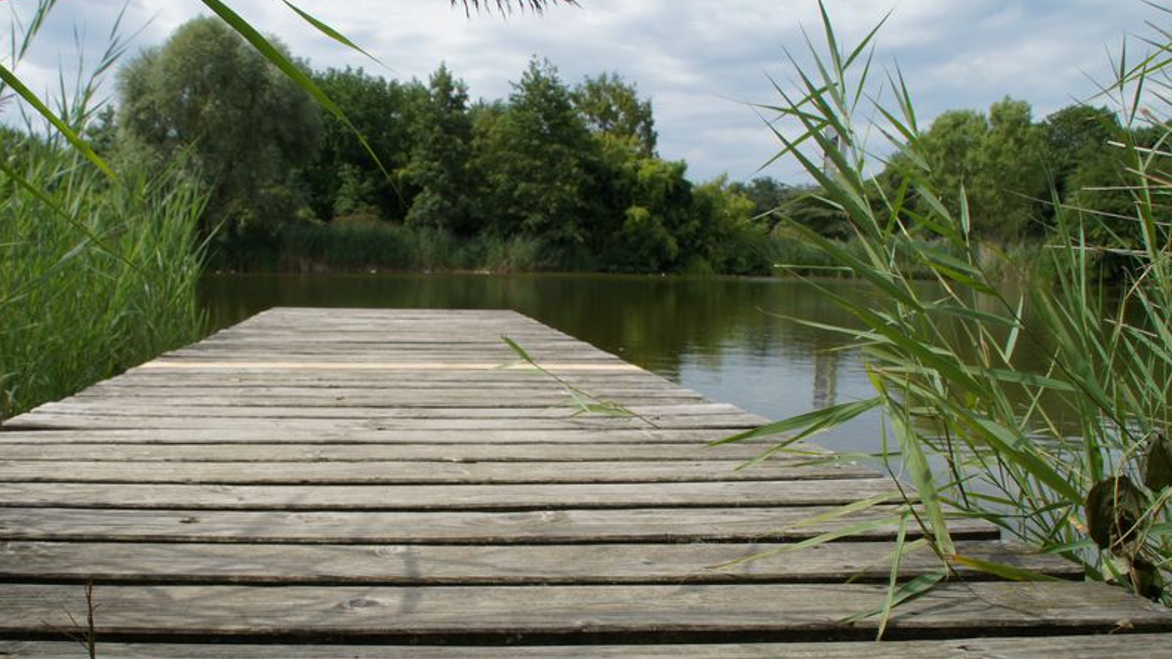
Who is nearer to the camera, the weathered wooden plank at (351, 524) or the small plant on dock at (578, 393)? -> the weathered wooden plank
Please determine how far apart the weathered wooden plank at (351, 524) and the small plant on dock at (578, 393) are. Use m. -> 0.63 meters
